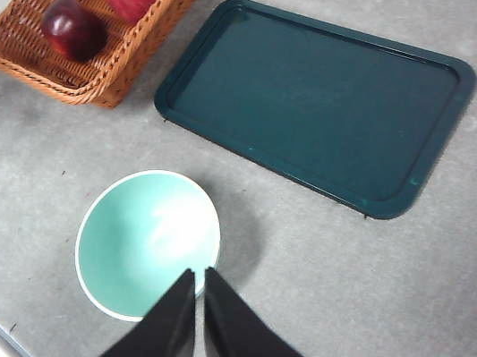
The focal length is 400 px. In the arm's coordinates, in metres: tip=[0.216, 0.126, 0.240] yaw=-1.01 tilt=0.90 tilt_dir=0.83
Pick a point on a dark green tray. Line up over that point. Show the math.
Dark green tray: at (325, 104)
Where the gripper would land: (285, 350)
Gap right in the picture ≈ 0.056 m
Gap up in the picture ≈ 0.212 m
Picture right, in the arm's axes = (cos(yaw), sin(yaw)) = (cos(-1.01), sin(-1.01)) = (0.532, -0.847)
Picture up, in the arm's axes = (-sin(yaw), cos(yaw)) = (0.847, 0.532)
Move = gap right × picture right + gap up × picture up = 0.056 × (0.532, -0.847) + 0.212 × (0.847, 0.532) = (0.209, 0.065) m
New position = tip + move = (0.216, 0.126) + (0.209, 0.065) = (0.425, 0.191) m
Distance to move = √(0.209² + 0.065²) = 0.219 m
Lined up before the move (within 0.02 m)? 0.219 ≥ 0.02, so no
